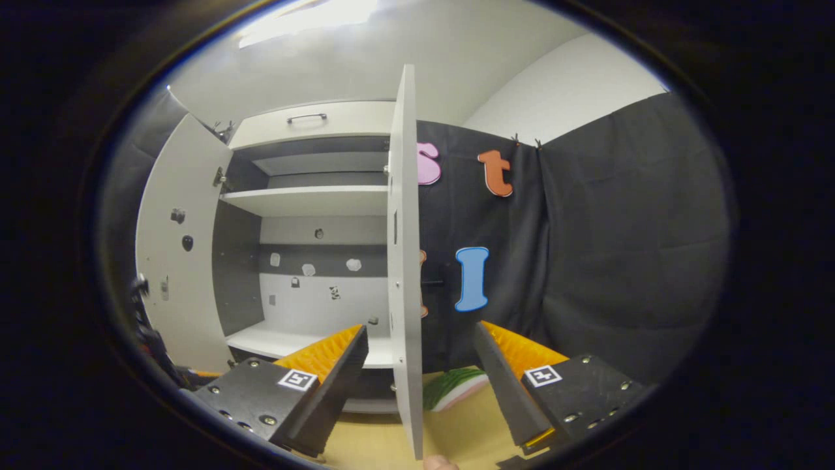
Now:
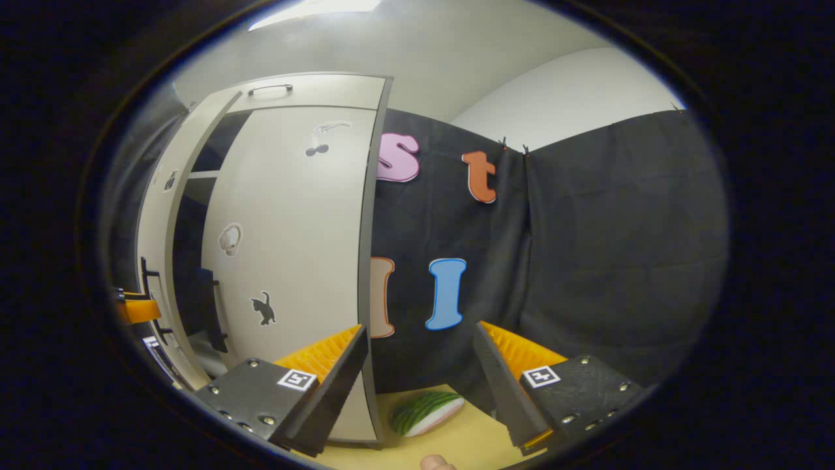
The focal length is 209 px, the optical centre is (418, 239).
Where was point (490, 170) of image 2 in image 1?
[505, 166]
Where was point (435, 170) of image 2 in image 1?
[454, 170]
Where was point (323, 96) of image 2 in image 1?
[353, 123]
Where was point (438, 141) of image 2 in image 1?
[454, 145]
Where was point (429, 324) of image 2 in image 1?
[458, 306]
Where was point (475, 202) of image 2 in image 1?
[493, 197]
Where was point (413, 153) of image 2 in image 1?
[434, 158]
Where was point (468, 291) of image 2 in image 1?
[492, 276]
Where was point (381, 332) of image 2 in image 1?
[417, 314]
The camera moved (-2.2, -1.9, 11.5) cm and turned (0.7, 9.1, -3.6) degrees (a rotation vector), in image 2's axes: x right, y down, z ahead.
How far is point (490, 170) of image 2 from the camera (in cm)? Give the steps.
Match in image 1: (505, 166)
Lens distortion: too large to triangulate
Depth by eye ≈ 84.2 cm
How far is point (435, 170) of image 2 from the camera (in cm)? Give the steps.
Match in image 1: (454, 170)
Lens distortion: too large to triangulate
Depth by eye ≈ 74.3 cm
